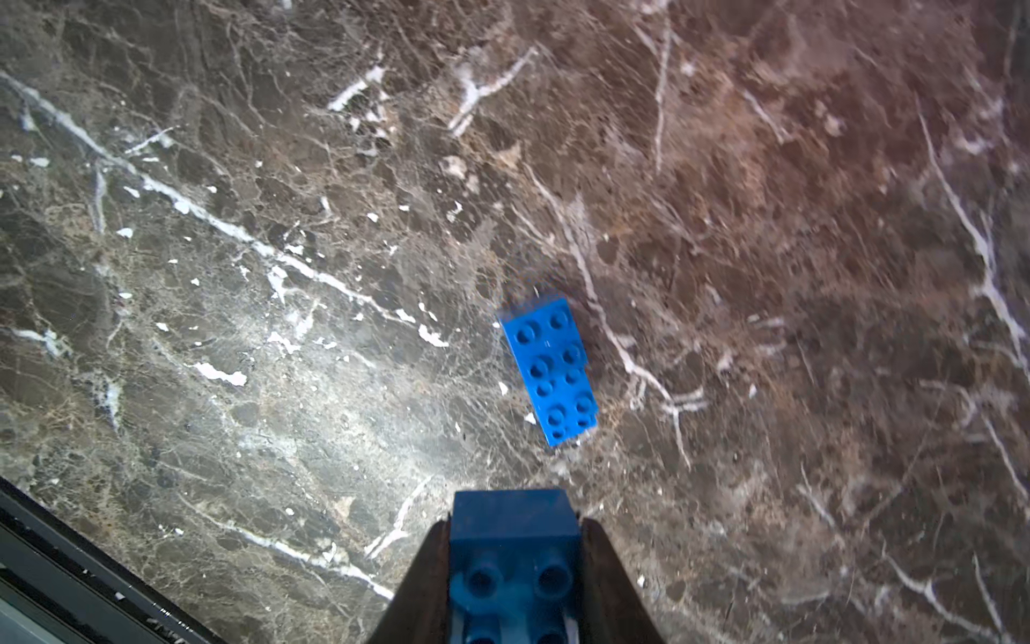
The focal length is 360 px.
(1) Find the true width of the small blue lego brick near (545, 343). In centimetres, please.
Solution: ~3.1 cm
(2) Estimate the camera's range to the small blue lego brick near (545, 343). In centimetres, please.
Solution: ~16.8 cm
